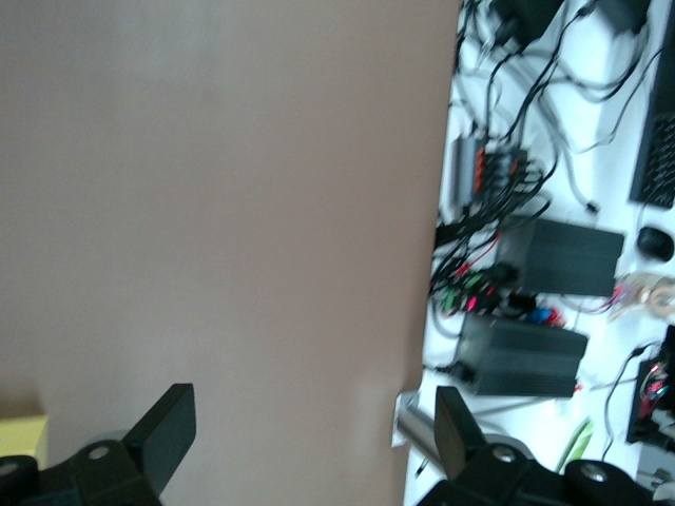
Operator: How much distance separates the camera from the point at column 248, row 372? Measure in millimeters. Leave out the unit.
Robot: 488
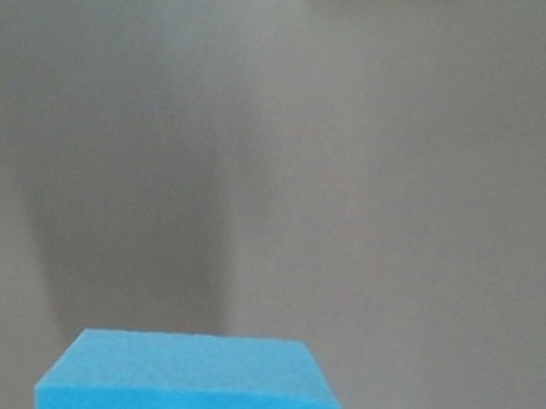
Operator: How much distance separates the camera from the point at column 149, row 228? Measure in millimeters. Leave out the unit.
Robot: 264
